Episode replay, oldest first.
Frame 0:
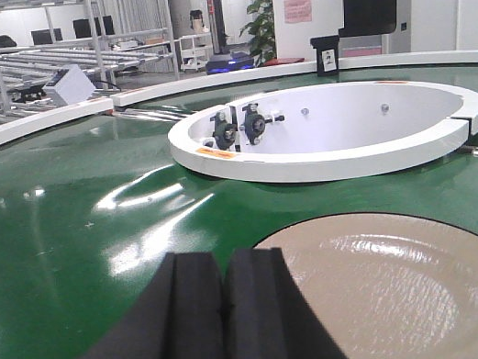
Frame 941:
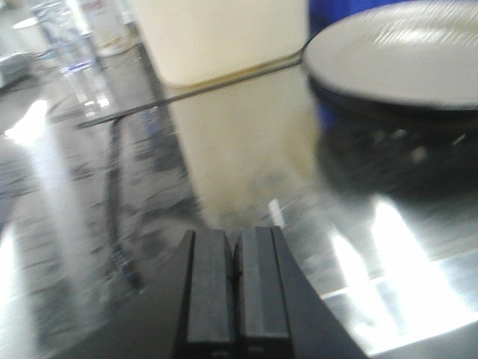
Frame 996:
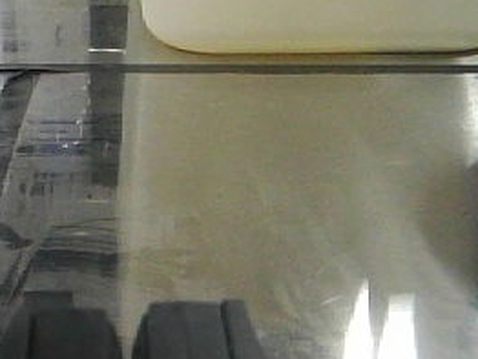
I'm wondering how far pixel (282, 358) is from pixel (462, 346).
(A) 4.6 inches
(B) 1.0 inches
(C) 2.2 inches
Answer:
C
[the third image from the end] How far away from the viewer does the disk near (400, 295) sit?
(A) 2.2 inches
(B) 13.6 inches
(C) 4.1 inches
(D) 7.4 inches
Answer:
B
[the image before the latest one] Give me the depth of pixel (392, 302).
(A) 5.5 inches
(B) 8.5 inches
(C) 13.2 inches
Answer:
B
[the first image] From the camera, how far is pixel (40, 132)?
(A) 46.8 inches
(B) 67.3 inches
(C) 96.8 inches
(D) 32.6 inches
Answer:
A
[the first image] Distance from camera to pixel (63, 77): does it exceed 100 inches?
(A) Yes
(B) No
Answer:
B
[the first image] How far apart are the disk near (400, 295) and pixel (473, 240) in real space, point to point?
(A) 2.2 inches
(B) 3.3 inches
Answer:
B
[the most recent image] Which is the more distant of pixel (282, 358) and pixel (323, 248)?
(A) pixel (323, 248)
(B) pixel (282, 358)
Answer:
A
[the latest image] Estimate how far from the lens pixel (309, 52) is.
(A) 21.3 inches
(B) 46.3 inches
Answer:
A
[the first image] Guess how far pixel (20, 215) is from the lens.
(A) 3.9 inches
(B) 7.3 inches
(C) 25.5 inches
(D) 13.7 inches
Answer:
C
